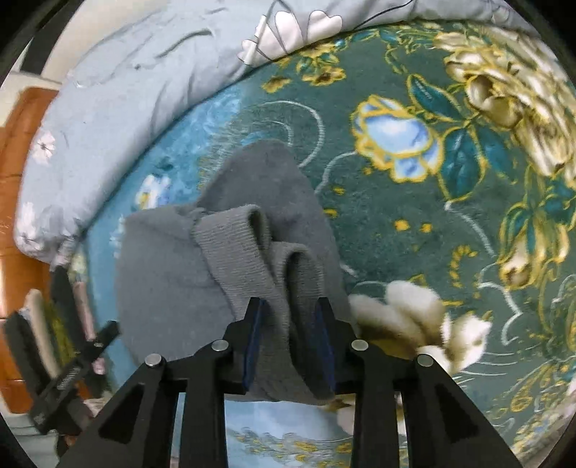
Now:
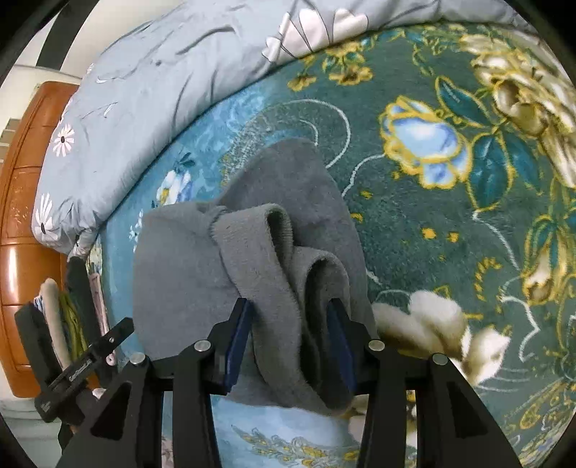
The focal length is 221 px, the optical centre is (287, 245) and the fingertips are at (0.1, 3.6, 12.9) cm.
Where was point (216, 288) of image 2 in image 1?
[201, 288]
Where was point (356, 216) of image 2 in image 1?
[329, 211]
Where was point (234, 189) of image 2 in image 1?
[210, 191]
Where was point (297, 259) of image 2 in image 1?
[273, 254]
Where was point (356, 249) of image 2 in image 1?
[330, 244]
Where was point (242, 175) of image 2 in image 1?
[217, 177]
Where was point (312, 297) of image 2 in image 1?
[291, 292]
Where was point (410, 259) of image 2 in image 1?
[384, 250]
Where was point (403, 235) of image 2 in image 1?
[376, 228]
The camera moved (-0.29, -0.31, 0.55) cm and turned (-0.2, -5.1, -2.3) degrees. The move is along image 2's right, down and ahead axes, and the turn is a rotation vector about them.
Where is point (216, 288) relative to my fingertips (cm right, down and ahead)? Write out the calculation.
In image 1: (201, 288)
Lens distortion: small
With the camera's turn undone = (201, 288) rotated by (0.2, 5.1, 2.3) degrees = (221, 283)
Shift in x = 221 - 216 = 5 px, too small to triangulate
Estimated depth ≈ 13.2 cm
Right of the camera ≈ -4.4 cm
Down from the camera ≈ 2.7 cm
Offset = (right, down, depth) - fingertips = (-4.4, 2.7, 13.2) - (0.1, 3.6, 12.9) = (-4.5, -0.9, 0.3) cm
Between the fingers? maybe
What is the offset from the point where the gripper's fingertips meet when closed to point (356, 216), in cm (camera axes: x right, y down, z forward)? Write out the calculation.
In image 1: (329, 211)
Lens distortion: small
With the camera's turn undone = (329, 211) rotated by (0.2, 5.1, 2.3) degrees = (351, 212)
Shift in x = 351 - 356 = -5 px, too small to triangulate
Estimated depth ≈ 16.3 cm
Right of the camera ≈ 5.3 cm
Down from the camera ≈ -2.2 cm
Offset = (right, down, depth) - fingertips = (5.3, -2.2, 16.3) - (0.1, 3.6, 12.9) = (5.2, -5.8, 3.4) cm
Between the fingers? no
